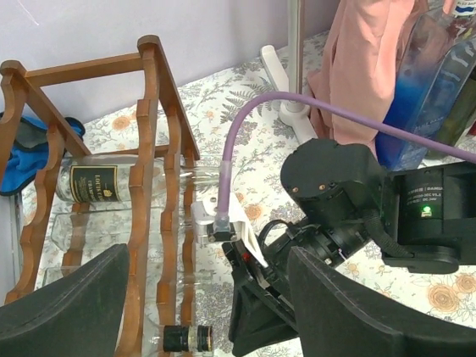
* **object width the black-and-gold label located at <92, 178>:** 3.1 inches
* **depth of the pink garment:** 17.8 inches
